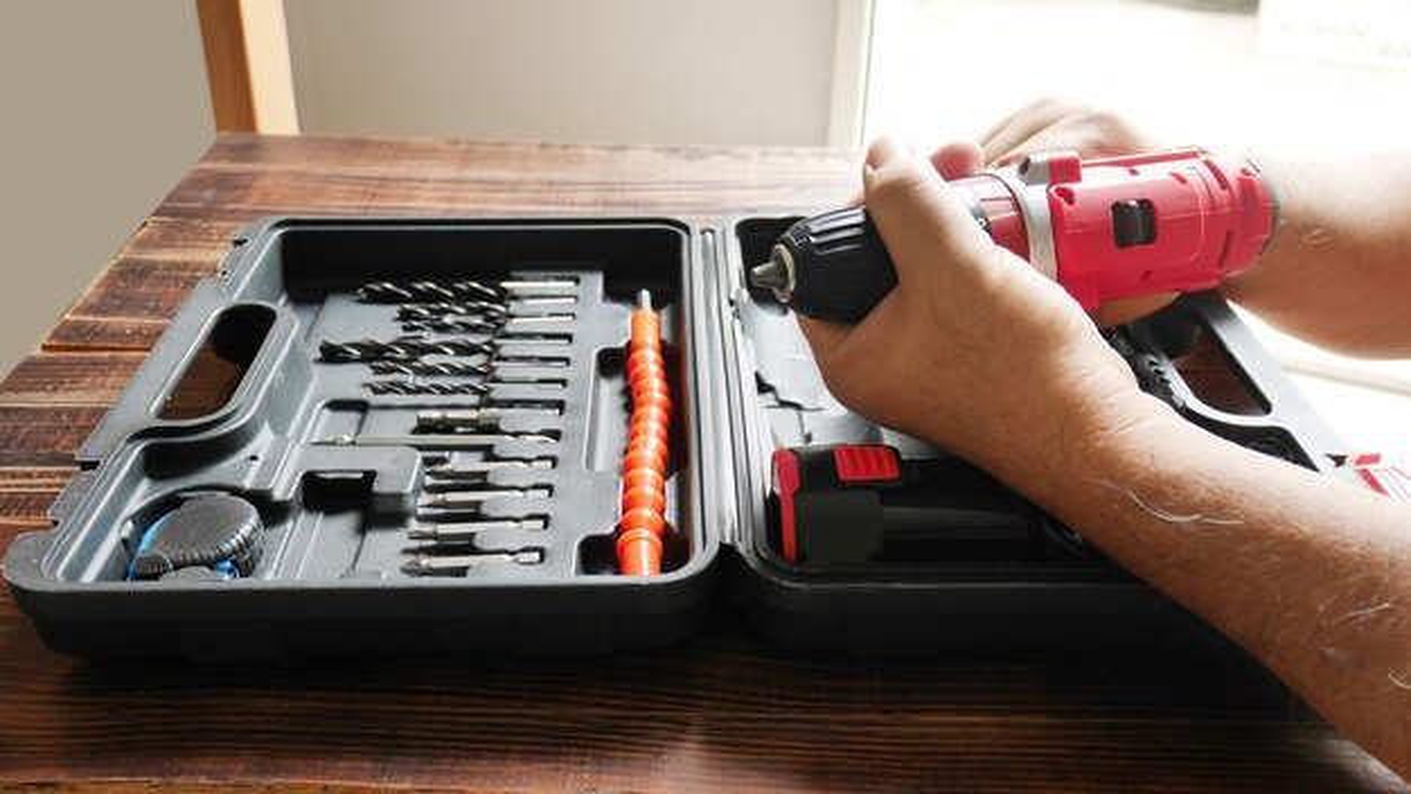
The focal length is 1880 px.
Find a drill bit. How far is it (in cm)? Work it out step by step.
Location: (433, 350)
Edges: (318, 348), (566, 359)
Span in pixels = √((566 - 318)² + (359 - 348)²) = 248 px
Actual span ≈ 10.9 cm
Depth = focal length · actual span / span in pixels = 1880 · 10.9 / 248 = 82.6 cm
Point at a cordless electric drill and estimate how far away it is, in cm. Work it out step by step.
Location: (1058, 231)
Edges: (751, 271), (1274, 204)
Span in pixels = √((1274 - 751)² + (271 - 204)²) = 527 px
Actual span ≈ 20.7 cm
Depth = focal length · actual span / span in pixels = 1880 · 20.7 / 527 = 73.8 cm
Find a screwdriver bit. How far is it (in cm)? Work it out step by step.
Location: (436, 440)
Edges: (314, 443), (555, 438)
Span in pixels = √((555 - 314)² + (443 - 438)²) = 241 px
Actual span ≈ 9.8 cm
Depth = focal length · actual span / span in pixels = 1880 · 9.8 / 241 = 76.4 cm
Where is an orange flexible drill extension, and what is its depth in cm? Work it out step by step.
Location: (645, 447)
Edges: (641, 574), (648, 292)
Span in pixels = √((648 - 641)² + (574 - 292)²) = 282 px
Actual span ≈ 11.1 cm
Depth = focal length · actual span / span in pixels = 1880 · 11.1 / 282 = 74.0 cm
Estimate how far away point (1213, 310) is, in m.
0.84
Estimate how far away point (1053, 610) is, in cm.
66.5
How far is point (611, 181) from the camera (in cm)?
103.2
